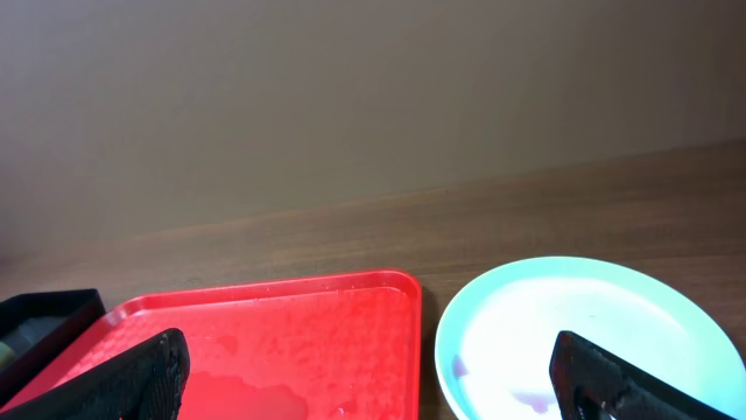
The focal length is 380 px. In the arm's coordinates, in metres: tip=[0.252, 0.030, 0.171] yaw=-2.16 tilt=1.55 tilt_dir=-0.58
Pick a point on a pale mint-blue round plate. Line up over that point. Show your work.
Pale mint-blue round plate: at (544, 295)
Spot straight below the gripper: below the image
Offset right in the image ≈ 0.115 m
Offset up in the image ≈ 0.192 m
Image right, in the arm's axes = (cos(yaw), sin(yaw)) = (cos(-2.16), sin(-2.16)) = (-0.556, -0.831)
Image up, in the arm's axes = (-sin(yaw), cos(yaw)) = (0.831, -0.556)
Move = offset right · image right + offset up · image up = 0.115 · (-0.556, -0.831) + 0.192 · (0.831, -0.556) = (0.096, -0.202) m
Goal = tip + move = (0.252, 0.030) + (0.096, -0.202) = (0.348, -0.172) m
Length of the move = √(0.096² + (-0.202)²) = 0.224 m
Already lined up (within 0.02 m)? 0.224 ≥ 0.02, so no
